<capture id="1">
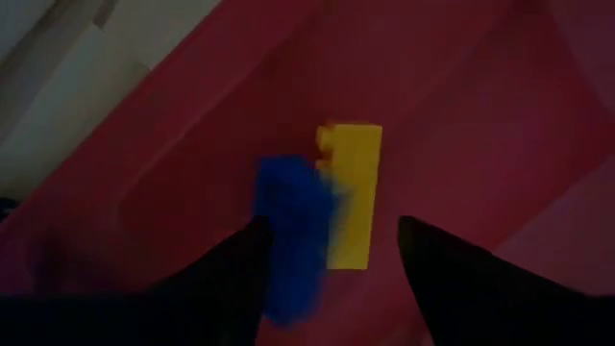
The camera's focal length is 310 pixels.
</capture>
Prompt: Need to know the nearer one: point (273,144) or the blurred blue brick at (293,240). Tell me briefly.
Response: Going with the blurred blue brick at (293,240).

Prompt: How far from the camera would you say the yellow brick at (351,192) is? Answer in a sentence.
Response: That's 0.130 m.

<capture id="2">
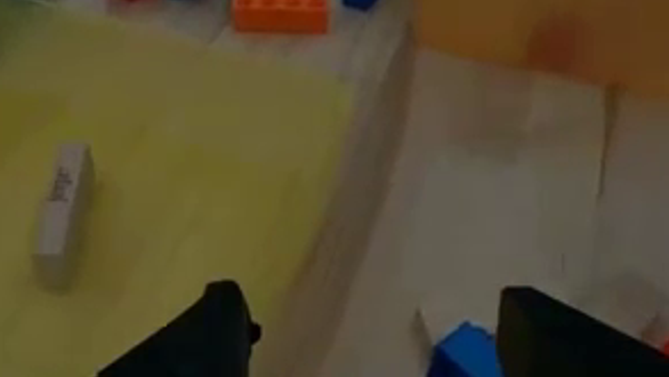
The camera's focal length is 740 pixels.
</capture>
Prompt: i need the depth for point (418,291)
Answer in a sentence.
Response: Its depth is about 0.367 m.

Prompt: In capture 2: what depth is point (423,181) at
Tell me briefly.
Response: Close to 0.417 m.

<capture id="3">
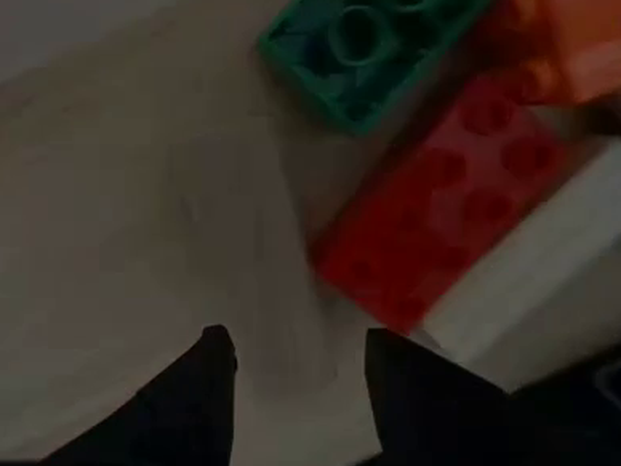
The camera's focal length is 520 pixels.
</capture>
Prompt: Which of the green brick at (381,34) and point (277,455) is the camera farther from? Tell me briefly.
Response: point (277,455)

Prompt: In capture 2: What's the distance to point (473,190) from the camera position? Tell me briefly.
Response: 0.414 m.

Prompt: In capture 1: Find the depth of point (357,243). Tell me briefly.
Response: About 0.137 m from the camera.

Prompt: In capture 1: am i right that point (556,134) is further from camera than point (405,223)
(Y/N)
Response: Y

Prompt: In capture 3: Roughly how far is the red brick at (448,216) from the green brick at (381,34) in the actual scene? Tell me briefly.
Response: Straight line: 0.047 m.

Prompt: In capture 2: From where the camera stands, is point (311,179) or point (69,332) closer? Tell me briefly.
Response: Looks like point (69,332).

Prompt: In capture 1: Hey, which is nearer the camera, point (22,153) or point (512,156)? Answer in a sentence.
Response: Point (22,153) is the nearer one.

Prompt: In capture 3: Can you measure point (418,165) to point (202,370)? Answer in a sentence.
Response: My estimate is 0.079 m.

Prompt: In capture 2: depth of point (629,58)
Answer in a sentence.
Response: I'd say 0.460 m.

